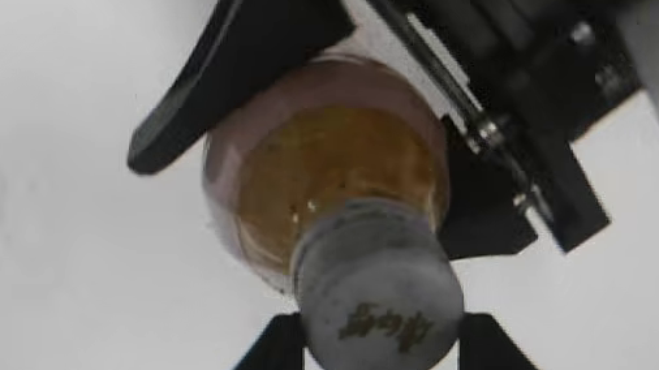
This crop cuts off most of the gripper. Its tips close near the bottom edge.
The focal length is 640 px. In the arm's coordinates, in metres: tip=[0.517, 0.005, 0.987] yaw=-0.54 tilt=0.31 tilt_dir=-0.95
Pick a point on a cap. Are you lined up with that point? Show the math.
Cap: pixel (380, 310)
Spot straight below the gripper: (383, 364)
Offset right in the image ≈ -0.002 m
Offset up in the image ≈ 0.017 m
Image right, in the arm's axes = (cos(yaw), sin(yaw)) = (cos(-0.54), sin(-0.54)) = (0.858, -0.514)
Image up, in the arm's axes = (-sin(yaw), cos(yaw)) = (0.514, 0.858)
Move = offset right × image right + offset up × image up = -0.002 × (0.858, -0.514) + 0.017 × (0.514, 0.858) = (0.007, 0.016) m
Goal = tip + move = (0.517, 0.005) + (0.007, 0.016) = (0.524, 0.021) m
Distance to move = √(0.007² + 0.016²) = 0.017 m
Lined up (within 0.02 m)? 0.017 < 0.02, so yes
